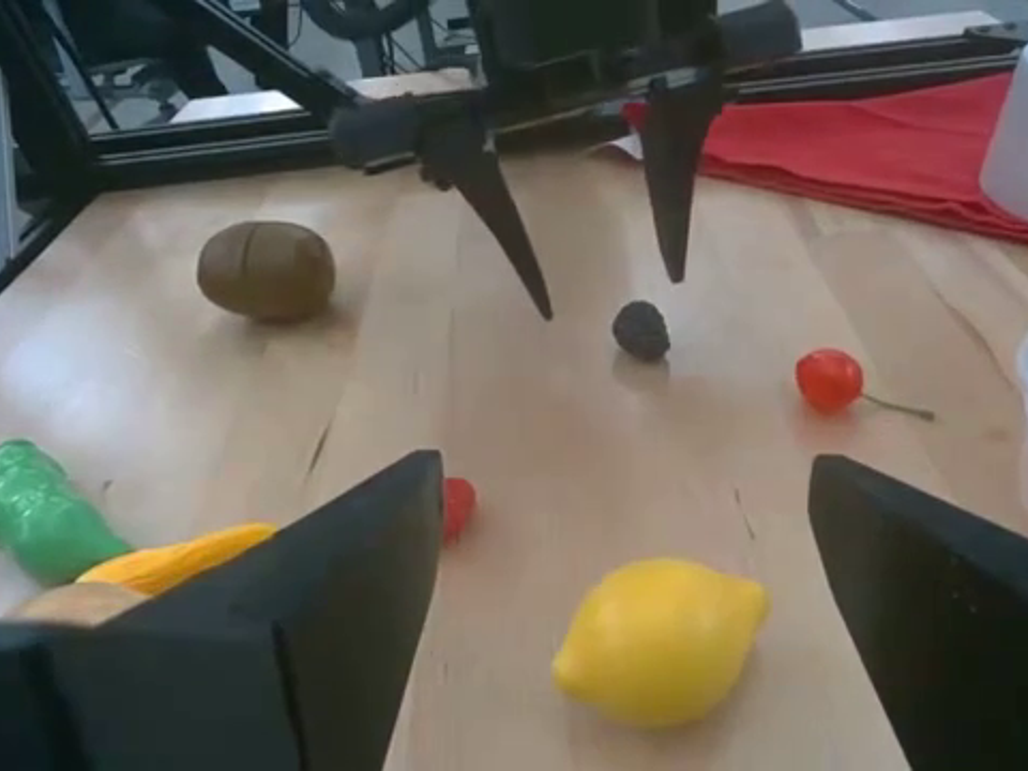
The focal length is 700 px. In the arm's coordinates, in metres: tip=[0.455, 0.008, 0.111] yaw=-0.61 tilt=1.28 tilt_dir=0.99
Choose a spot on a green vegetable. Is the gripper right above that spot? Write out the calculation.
Green vegetable: pixel (28, 508)
Going straight down, the gripper lands: below the image
Error right in the image ≈ -0.211 m
Error up in the image ≈ 0.091 m
Image right, in the arm's axes = (cos(yaw), sin(yaw)) = (cos(-0.61), sin(-0.61)) = (0.820, -0.573)
Image up, in the arm's axes = (-sin(yaw), cos(yaw)) = (0.573, 0.820)
Move = error right · image right + error up · image up = -0.211 · (0.820, -0.573) + 0.091 · (0.573, 0.820) = (-0.121, 0.196) m
Target = tip + move = (0.455, 0.008) + (-0.121, 0.196) = (0.334, 0.204) m
Length of the move = √((-0.121)² + 0.196²) = 0.230 m
Lined up (within 0.02 m)? 0.230 ≥ 0.02, so no
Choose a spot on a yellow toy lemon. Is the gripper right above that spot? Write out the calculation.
Yellow toy lemon: pixel (658, 635)
Going straight down, the gripper lands: below the image
Error right in the image ≈ 0.005 m
Error up in the image ≈ 0.026 m
Image right, in the arm's axes = (cos(yaw), sin(yaw)) = (cos(-0.61), sin(-0.61)) = (0.820, -0.573)
Image up, in the arm's axes = (-sin(yaw), cos(yaw)) = (0.573, 0.820)
Move = error right · image right + error up · image up = 0.005 · (0.820, -0.573) + 0.026 · (0.573, 0.820) = (0.019, 0.018) m
Target = tip + move = (0.455, 0.008) + (0.019, 0.018) = (0.474, 0.026) m
Length of the move = √(0.019² + 0.018²) = 0.026 m
Lined up (within 0.02 m)? 0.026 ≥ 0.02, so no
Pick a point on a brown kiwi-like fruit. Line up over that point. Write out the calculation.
Brown kiwi-like fruit: pixel (266, 270)
Going straight down, the gripper lands: below the image
Error right in the image ≈ -0.165 m
Error up in the image ≈ 0.225 m
Image right, in the arm's axes = (cos(yaw), sin(yaw)) = (cos(-0.61), sin(-0.61)) = (0.820, -0.573)
Image up, in the arm's axes = (-sin(yaw), cos(yaw)) = (0.573, 0.820)
Move = error right · image right + error up · image up = -0.165 · (0.820, -0.573) + 0.225 · (0.573, 0.820) = (-0.006, 0.279) m
Target = tip + move = (0.455, 0.008) + (-0.006, 0.279) = (0.449, 0.287) m
Length of the move = √((-0.006)² + 0.279²) = 0.279 m
Lined up to begin with (within 0.02 m)? 0.279 ≥ 0.02, so no
